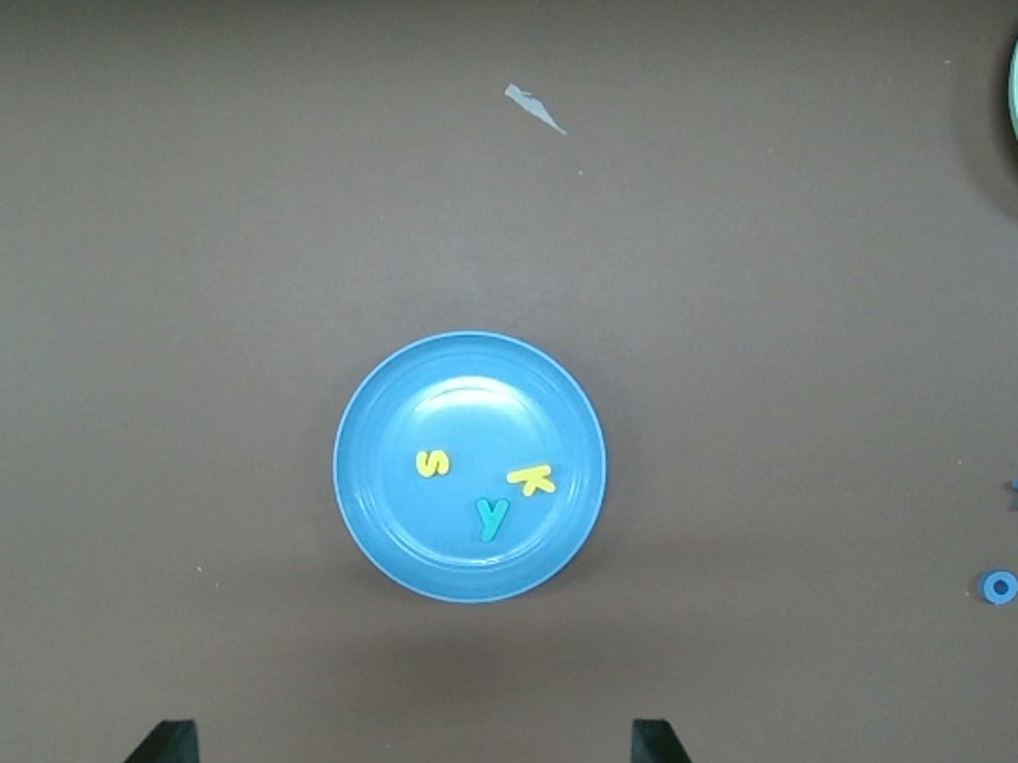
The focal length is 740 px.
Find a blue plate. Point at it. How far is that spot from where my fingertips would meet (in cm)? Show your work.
Where the fingertips would meet: at (417, 736), depth ≈ 16.4 cm
Blue plate: at (468, 464), depth ≈ 54.9 cm
Forward = object depth - fingertip depth = 54.9 - 16.4 = 38.5 cm
Right of the fingertips ≈ 1.4 cm
Down from the fingertips ≈ -5.8 cm
Distance = sqrt(forward^2 + right^2 + down^2) = sqrt(38.5^2 + 1.4^2 + (-5.8)^2) = 39.0 cm
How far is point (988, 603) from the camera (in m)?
0.547
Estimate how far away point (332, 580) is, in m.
0.566
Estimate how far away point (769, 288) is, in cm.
53.7
